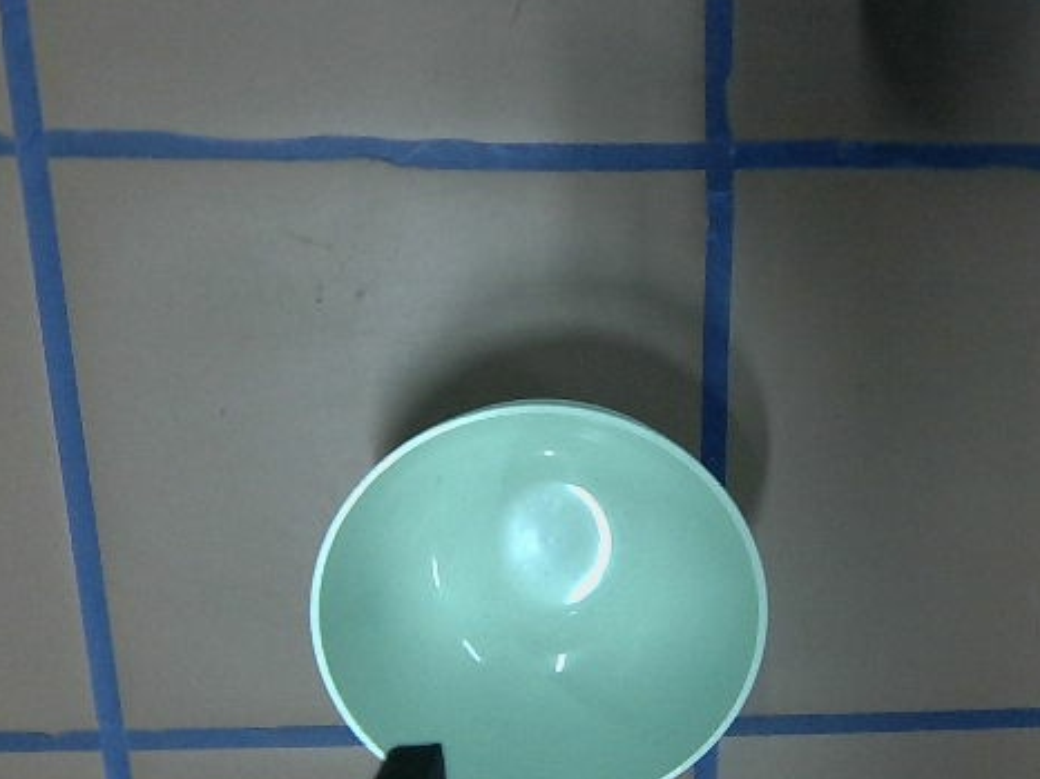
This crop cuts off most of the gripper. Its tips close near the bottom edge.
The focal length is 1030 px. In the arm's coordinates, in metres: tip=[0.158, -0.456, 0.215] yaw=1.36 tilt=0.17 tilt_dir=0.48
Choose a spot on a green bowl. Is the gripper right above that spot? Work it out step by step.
Green bowl: at (538, 612)
Spot straight below the gripper: (646, 402)
Error right in the picture ≈ -0.043 m
Error up in the picture ≈ -0.077 m
Picture right, in the arm's axes = (cos(yaw), sin(yaw)) = (cos(1.36), sin(1.36)) = (0.209, 0.978)
Picture up, in the arm's axes = (-sin(yaw), cos(yaw)) = (-0.978, 0.209)
Move = error right * picture right + error up * picture up = -0.043 * (0.209, 0.978) + (-0.077) * (-0.978, 0.209) = (0.066, -0.058) m
New position = tip + move = (0.158, -0.456) + (0.066, -0.058) = (0.224, -0.514) m
Distance to move = sqrt(0.066^2 + (-0.058)^2) = 0.088 m
Lined up (within 0.02 m)? 0.088 >= 0.02, so no
